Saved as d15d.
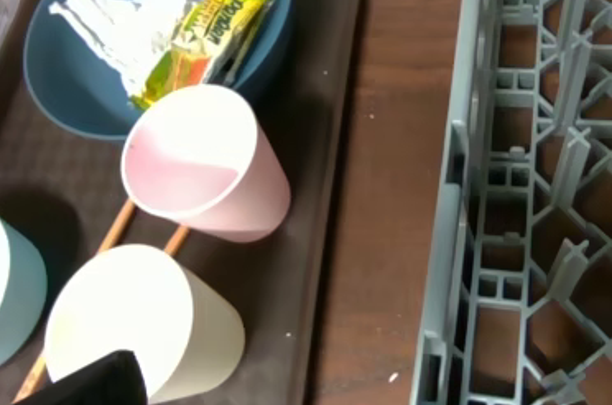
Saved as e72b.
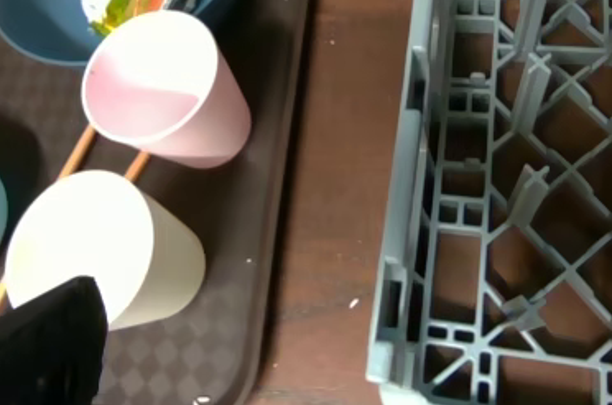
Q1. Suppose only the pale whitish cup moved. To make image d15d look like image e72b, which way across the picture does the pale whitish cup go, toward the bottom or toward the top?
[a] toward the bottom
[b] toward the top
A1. b

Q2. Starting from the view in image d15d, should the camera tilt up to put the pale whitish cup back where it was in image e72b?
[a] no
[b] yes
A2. a

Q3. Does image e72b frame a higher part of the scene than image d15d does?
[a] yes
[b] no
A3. b

